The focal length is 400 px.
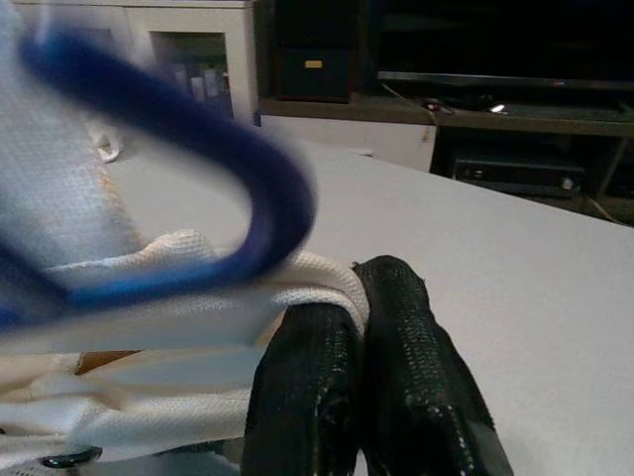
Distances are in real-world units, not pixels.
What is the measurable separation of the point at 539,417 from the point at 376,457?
0.204 meters

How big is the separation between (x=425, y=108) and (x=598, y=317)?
96.2cm

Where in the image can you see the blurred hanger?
(197, 149)

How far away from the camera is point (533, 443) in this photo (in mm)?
205

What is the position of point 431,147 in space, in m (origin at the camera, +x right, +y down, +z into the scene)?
(0.333, -0.251, 1.155)

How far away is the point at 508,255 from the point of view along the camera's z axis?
357mm

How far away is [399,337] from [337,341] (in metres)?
0.011

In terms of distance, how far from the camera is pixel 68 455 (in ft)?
0.449

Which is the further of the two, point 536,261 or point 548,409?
point 536,261

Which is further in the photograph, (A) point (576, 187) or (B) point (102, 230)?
(A) point (576, 187)

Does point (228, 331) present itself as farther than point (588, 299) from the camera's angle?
No

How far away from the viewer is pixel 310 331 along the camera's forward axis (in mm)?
65

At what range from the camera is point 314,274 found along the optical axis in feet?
0.245

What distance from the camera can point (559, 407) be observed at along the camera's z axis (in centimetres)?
22.3

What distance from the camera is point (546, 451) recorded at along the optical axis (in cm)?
20.1

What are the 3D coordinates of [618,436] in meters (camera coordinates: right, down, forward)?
(0.159, 0.107, 0.209)

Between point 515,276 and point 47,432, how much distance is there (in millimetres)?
325

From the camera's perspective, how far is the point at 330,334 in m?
0.065
